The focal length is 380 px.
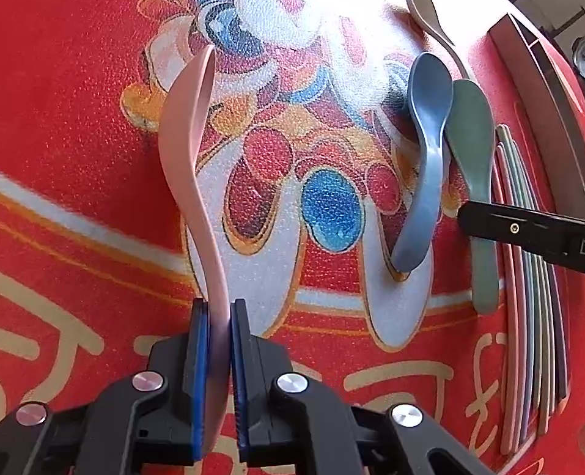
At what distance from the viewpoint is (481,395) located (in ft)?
0.628

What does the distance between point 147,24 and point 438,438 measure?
0.632ft

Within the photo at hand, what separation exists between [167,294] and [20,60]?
0.389 ft

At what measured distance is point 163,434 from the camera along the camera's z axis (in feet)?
0.218

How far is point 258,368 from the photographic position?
3.58 inches

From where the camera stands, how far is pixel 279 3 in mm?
196

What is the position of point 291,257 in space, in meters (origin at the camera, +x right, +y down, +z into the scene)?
(0.000, 0.008, 0.152)

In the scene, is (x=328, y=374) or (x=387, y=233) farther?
(x=387, y=233)

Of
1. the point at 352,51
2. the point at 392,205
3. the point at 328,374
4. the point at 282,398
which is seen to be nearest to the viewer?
the point at 282,398

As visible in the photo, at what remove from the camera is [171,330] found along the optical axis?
0.122 metres

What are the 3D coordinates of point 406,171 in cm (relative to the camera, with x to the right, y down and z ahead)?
(6.4, -3.5, 20.1)

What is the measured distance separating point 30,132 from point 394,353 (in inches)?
7.13

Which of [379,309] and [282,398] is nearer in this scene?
[282,398]

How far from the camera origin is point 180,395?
0.076 metres

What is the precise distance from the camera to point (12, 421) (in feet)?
0.172

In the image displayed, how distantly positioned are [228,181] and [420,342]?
0.120m

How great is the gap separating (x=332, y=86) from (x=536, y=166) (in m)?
0.248

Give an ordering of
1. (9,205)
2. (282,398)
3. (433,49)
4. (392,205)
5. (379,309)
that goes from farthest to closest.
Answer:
(433,49)
(392,205)
(379,309)
(9,205)
(282,398)

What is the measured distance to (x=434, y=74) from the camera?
21.7cm

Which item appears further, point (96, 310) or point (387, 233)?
point (387, 233)

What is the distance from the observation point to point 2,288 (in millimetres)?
97

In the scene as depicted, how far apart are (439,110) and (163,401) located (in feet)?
0.715

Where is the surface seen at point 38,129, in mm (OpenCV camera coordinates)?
(-95, -41, 114)
